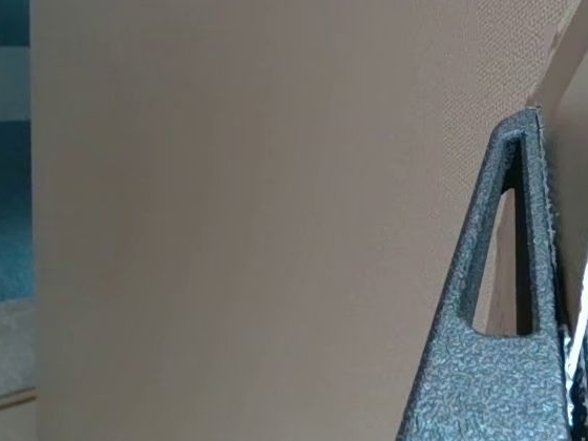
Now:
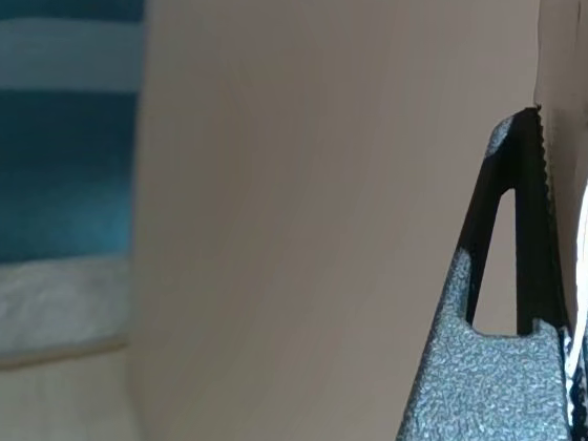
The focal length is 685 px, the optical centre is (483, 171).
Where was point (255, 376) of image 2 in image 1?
[167, 427]
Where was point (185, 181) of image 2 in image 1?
[79, 215]
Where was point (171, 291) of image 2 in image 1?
[75, 336]
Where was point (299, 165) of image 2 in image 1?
[194, 191]
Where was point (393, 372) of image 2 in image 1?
[308, 418]
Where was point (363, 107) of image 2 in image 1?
[255, 122]
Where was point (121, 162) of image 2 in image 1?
[24, 196]
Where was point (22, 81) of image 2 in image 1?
out of view
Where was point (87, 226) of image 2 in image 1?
out of view
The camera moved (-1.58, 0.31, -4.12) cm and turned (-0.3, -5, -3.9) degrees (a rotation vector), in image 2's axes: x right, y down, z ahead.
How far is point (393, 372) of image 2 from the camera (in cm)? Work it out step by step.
Same point in image 1: (308, 418)
Lens distortion: small
Corrected for the turn = (308, 418) rotated by (0.3, 5, 3.9) degrees = (355, 399)
Shift in x = 355 - 393 = -38 px
Pixels from centre = 355 - 483 = -128 px
Depth = (focal length * move right - pixels from centre * move ahead) / shift = (685 * (-1.58) - (-128) * (-4.12)) / (-38) = (-1082.3 - 527.36) / (-38) = -1609.66 / (-38) = 42.4 cm
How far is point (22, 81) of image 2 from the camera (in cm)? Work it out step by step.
Same point in image 1: out of view, so can't triangulate
Depth ~ 169.3 cm
